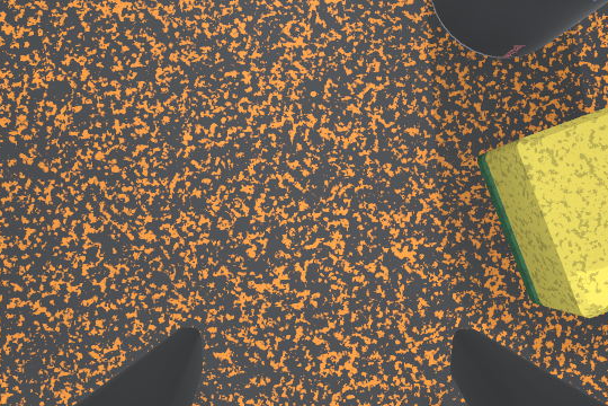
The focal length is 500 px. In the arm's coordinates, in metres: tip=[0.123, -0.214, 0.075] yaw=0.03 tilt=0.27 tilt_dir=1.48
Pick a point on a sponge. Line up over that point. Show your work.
Sponge: at (580, 208)
Spot straight below the gripper: (316, 330)
Offset right in the picture ~ 0.075 m
Offset up in the picture ~ 0.041 m
Picture right, in the arm's axes = (cos(yaw), sin(yaw)) = (cos(0.03), sin(0.03)) = (1.000, 0.030)
Picture up, in the arm's axes = (-sin(yaw), cos(yaw)) = (-0.030, 1.000)
Move = offset right * picture right + offset up * picture up = 0.075 * (1.000, 0.030) + 0.041 * (-0.030, 1.000) = (0.074, 0.043) m
Goal = tip + move = (0.123, -0.214) + (0.074, 0.043) = (0.197, -0.171) m
Length of the move = sqrt(0.074**2 + 0.043**2) = 0.086 m
Lined up already (within 0.02 m)? 0.086 >= 0.02, so no
